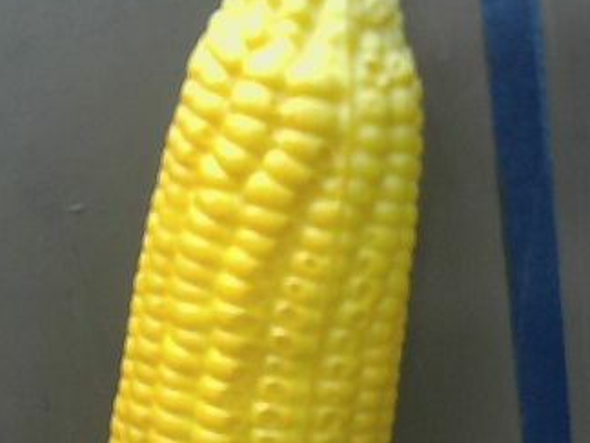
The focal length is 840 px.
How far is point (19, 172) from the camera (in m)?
0.167
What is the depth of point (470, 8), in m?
0.150
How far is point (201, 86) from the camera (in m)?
0.127
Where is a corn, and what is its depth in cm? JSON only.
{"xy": [255, 394], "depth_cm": 12.9}
